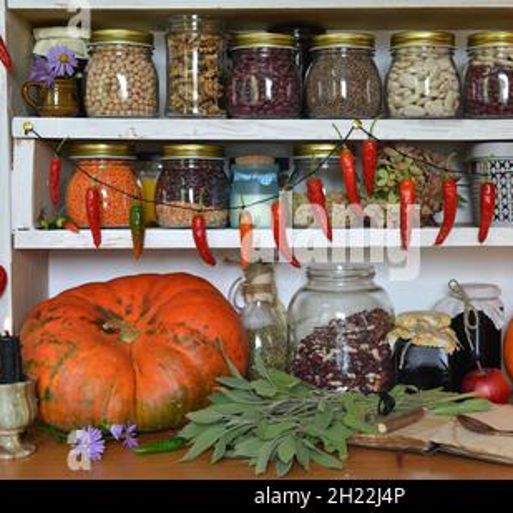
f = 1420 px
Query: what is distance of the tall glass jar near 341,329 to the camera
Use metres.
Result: 1.8 m.
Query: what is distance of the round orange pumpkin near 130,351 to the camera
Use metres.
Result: 1.7 m.
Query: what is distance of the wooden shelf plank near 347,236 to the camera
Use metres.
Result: 1.7 m.
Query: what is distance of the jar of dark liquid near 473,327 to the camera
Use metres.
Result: 1.8 m.
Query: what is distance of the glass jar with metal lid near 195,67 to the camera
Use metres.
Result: 1.8 m.
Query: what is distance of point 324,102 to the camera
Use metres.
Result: 1.7 m.
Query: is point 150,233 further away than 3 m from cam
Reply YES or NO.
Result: NO.
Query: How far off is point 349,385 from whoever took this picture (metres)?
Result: 1.8 m.
